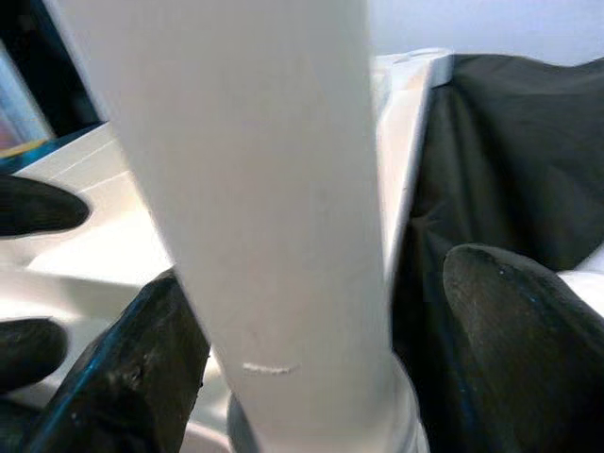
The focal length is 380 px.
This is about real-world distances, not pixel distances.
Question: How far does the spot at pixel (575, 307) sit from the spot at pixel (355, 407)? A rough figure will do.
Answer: They're about 4 cm apart.

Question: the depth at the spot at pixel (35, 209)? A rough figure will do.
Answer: The camera is 14 cm from the spot at pixel (35, 209).

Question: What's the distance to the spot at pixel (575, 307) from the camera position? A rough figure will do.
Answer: I'd estimate 6 cm.

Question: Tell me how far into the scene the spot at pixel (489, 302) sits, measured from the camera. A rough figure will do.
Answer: Maybe 8 cm.

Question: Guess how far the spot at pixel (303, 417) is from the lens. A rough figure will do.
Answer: Looks like 7 cm.

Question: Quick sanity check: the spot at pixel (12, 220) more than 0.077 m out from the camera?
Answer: yes

